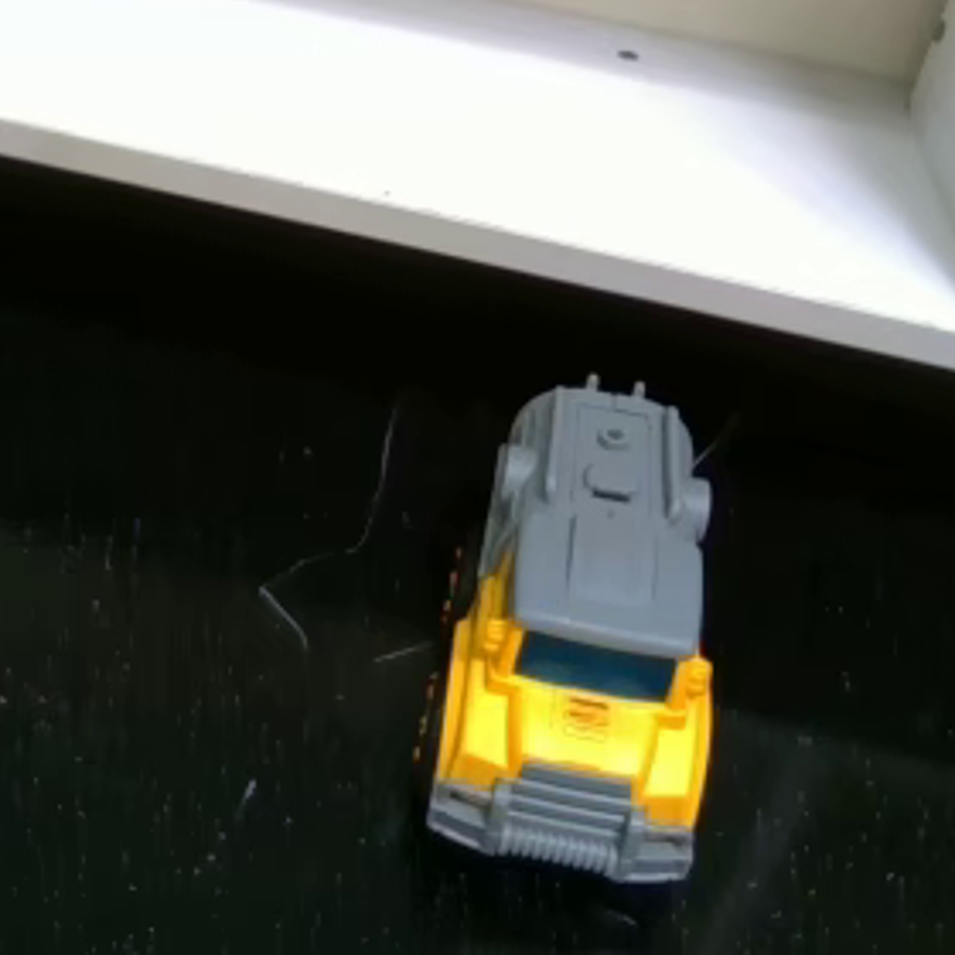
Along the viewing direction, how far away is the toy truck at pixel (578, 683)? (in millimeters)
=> about 226mm
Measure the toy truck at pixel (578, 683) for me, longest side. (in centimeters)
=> about 10.7cm
